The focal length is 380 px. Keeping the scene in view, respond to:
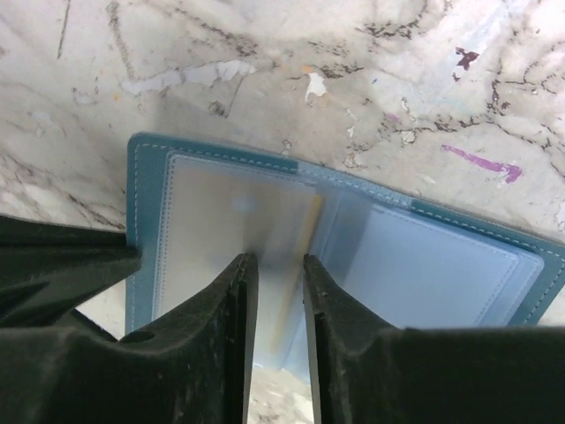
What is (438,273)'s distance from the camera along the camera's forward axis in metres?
0.140

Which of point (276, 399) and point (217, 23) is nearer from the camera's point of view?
point (217, 23)

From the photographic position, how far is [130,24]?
0.137 meters

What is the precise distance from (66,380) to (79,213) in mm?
166

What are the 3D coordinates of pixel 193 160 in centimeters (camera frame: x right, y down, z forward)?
(-3.1, -1.8, 13.5)

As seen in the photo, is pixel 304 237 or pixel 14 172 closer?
pixel 304 237

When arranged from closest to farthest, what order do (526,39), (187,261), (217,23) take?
(526,39) → (217,23) → (187,261)

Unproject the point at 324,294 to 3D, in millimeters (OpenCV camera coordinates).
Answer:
(11, 21, 99)

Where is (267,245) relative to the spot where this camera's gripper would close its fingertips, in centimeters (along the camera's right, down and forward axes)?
(-0.5, -0.7, 0.2)

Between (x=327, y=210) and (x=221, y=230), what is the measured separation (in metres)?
0.041

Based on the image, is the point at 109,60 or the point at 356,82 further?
the point at 109,60

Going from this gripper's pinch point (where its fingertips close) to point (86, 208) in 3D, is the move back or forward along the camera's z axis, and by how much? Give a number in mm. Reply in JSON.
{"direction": "forward", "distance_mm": 30}

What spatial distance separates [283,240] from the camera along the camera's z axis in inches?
5.88

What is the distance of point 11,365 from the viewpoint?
1.26 inches

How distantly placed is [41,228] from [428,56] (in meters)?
0.131

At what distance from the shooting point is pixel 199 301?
9.6 centimetres

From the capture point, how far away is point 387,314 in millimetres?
154

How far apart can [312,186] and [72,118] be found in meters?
0.104

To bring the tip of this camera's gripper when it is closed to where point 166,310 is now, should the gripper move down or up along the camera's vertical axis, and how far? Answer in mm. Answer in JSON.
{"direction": "down", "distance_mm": 24}

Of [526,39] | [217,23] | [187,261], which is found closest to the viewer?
[526,39]

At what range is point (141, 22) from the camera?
0.135 meters

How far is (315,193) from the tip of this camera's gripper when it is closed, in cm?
3.1

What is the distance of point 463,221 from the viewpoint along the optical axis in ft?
0.430

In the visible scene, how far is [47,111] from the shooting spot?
0.533 ft

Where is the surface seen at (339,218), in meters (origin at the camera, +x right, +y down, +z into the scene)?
(0.021, 0.002, 0.142)

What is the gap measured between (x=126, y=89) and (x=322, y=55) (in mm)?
77

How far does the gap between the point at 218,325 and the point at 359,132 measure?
81 mm
